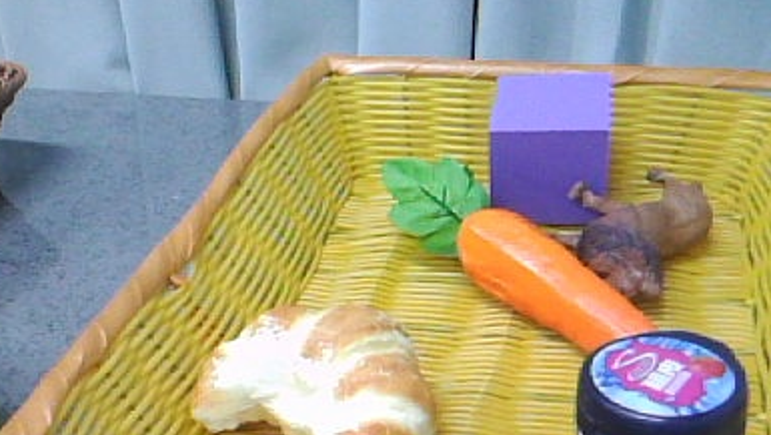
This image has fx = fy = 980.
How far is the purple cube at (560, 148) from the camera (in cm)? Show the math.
Actual size: about 5.7 cm
Opposite edges: (491, 148), (607, 148)
Apparent size = 607 - 491 = 116 px
Depth = focal length * actual size / apparent size = 980 * 5.7 / 116 = 48.2 cm
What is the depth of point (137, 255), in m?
0.574
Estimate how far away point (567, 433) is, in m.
0.398
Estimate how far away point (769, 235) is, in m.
0.487
